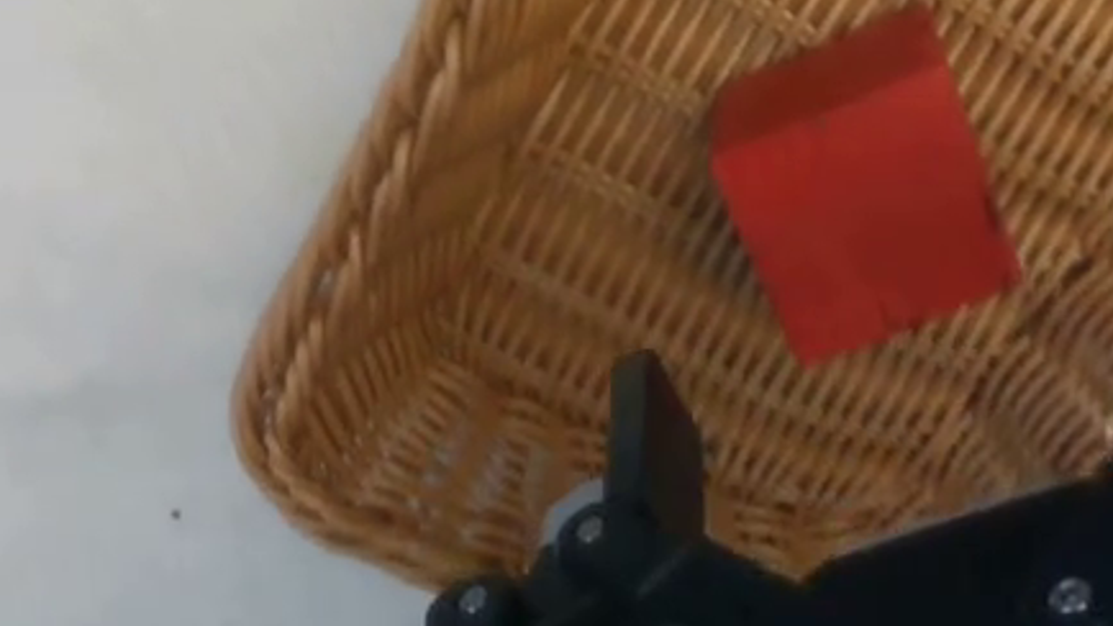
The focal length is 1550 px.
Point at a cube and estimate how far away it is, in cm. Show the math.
Position in the image: (860, 180)
Edge pixels: (740, 235), (978, 140)
Span in the image = √((978 - 740)² + (235 - 140)²) = 256 px
Physical span ≈ 4.9 cm
Depth = focal length · physical span / span in the image = 1550 · 4.9 / 256 = 29.7 cm
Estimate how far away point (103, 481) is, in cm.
42.3
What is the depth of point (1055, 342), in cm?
36.9
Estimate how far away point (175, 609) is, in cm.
44.5
